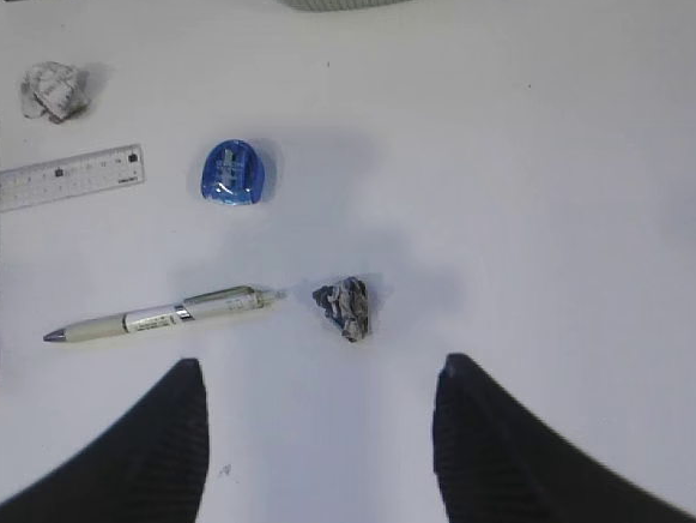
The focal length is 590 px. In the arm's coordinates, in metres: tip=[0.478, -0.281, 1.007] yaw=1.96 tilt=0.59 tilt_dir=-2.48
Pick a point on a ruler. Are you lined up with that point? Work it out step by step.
Ruler: at (110, 169)
Going straight down, the gripper lands at: (377, 347)
Offset right in the picture ≈ -0.177 m
Offset up in the picture ≈ 0.118 m
Picture right, in the arm's axes = (cos(yaw), sin(yaw)) = (cos(1.96), sin(1.96)) = (-0.379, 0.925)
Picture up, in the arm's axes = (-sin(yaw), cos(yaw)) = (-0.925, -0.379)
Move = offset right * picture right + offset up * picture up = -0.177 * (-0.379, 0.925) + 0.118 * (-0.925, -0.379) = (-0.042, -0.208) m
New position = tip + move = (0.478, -0.281) + (-0.042, -0.208) = (0.436, -0.489) m
Distance to move = sqrt((-0.042)^2 + (-0.208)^2) = 0.212 m
Lined up (within 0.02 m)? 0.212 >= 0.02, so no
